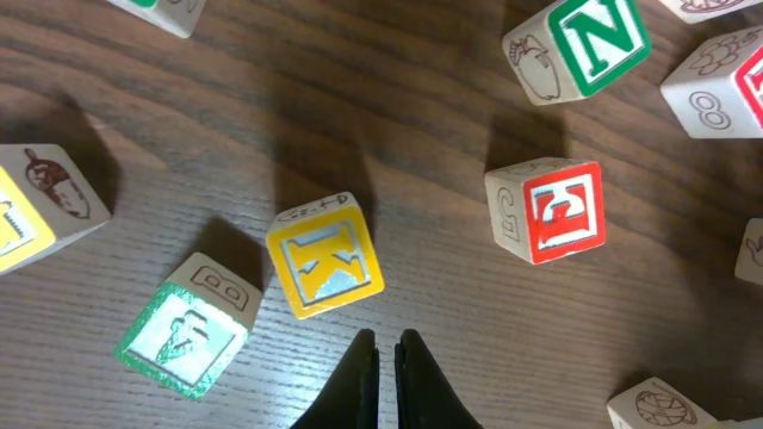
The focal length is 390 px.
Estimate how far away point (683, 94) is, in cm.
15.2
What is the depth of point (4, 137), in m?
0.125
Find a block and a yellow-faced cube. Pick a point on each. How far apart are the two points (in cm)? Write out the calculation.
Block: at (318, 237), depth ≈ 11.8 cm
Yellow-faced cube: at (54, 209), depth ≈ 11.0 cm
Gap across the image ≈ 7.5 cm
Depth gap = 11.8 - 11.0 = 0.8 cm
Total distance = √(gap across the image² + depth gap²) = √(7.5² + 0.8²) = 7.5 cm
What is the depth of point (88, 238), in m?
0.135
